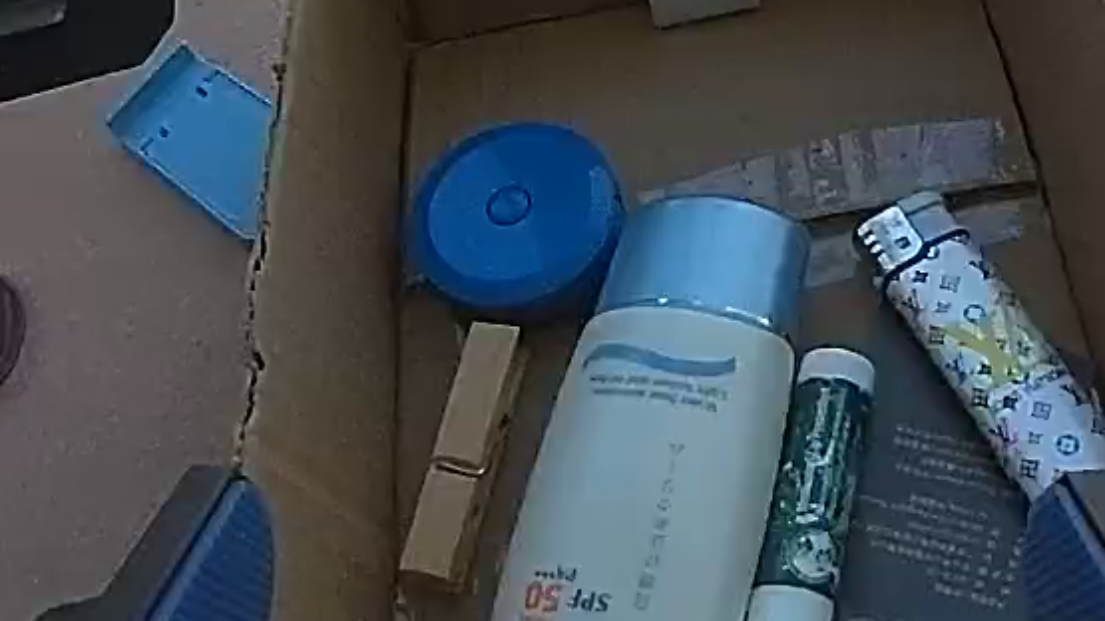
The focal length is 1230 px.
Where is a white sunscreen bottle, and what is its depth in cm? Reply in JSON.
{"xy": [620, 574], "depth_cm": 21.2}
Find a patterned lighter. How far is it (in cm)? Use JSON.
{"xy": [988, 345], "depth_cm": 24.3}
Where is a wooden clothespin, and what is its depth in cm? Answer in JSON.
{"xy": [464, 458], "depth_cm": 25.3}
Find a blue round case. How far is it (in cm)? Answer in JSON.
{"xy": [514, 219], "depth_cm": 27.9}
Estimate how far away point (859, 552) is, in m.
0.23
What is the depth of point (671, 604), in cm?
20.8
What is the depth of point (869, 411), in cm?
24.9
